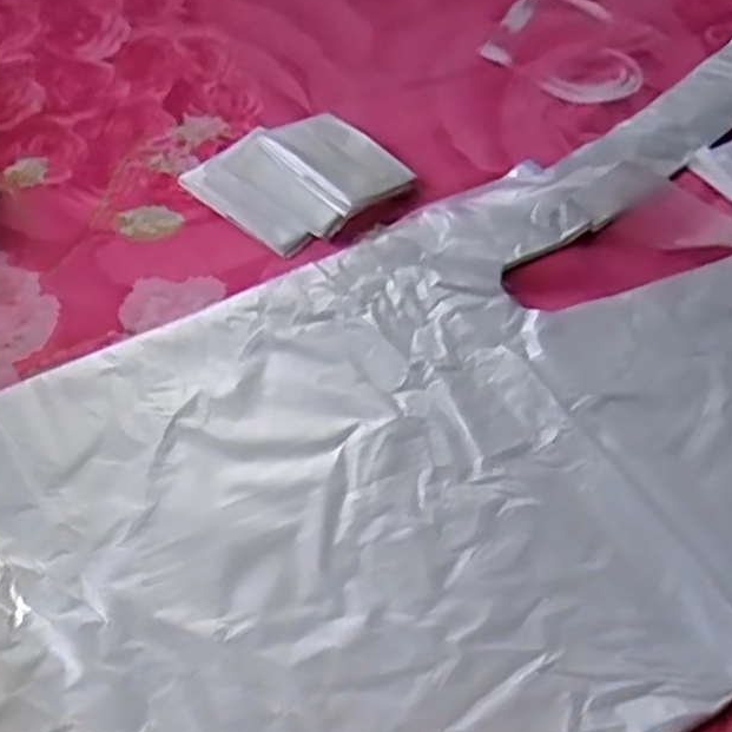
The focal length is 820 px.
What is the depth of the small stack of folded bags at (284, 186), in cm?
49.7
